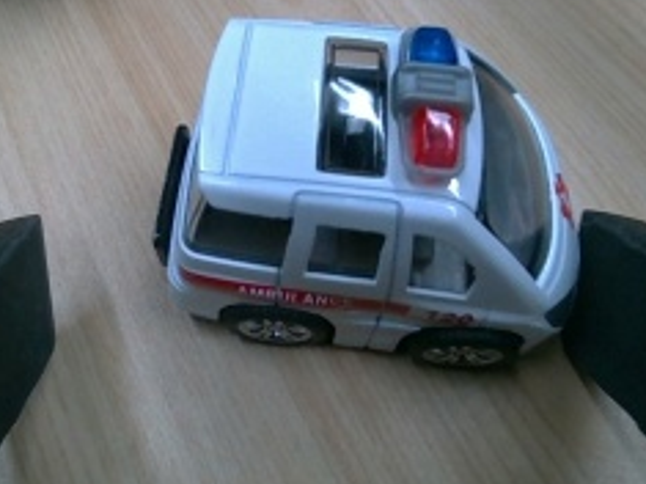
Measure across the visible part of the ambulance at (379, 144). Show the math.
Actual span ≈ 4.8 cm
Endpoints: (355, 348), (394, 29)
Apparent span = √((394 - 355)² + (348 - 29)²) = 321 px
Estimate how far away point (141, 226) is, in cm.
11.0
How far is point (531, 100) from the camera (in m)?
0.122
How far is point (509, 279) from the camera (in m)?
0.076
